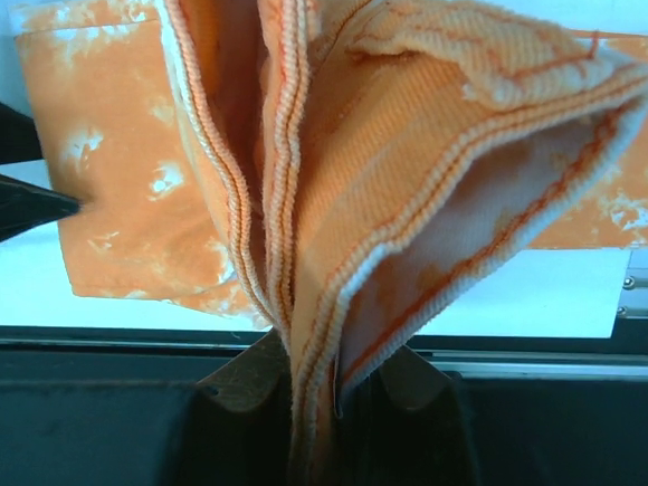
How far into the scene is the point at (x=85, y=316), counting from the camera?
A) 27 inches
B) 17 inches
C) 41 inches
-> B
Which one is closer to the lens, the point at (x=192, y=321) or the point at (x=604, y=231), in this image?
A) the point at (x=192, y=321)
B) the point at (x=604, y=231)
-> B
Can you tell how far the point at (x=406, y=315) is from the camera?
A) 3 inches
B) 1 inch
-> A
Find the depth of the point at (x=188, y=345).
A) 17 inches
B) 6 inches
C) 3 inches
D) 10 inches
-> A
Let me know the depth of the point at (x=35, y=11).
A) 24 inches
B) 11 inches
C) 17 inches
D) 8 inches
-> B
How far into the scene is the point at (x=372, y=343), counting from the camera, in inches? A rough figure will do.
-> 3 inches
